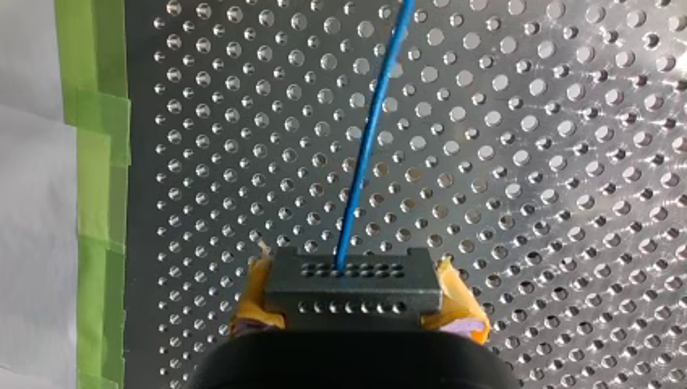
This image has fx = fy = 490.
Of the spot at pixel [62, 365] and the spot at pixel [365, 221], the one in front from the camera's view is the spot at pixel [365, 221].
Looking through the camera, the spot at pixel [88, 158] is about 0.346 m away.
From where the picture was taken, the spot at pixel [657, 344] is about 0.304 m away.
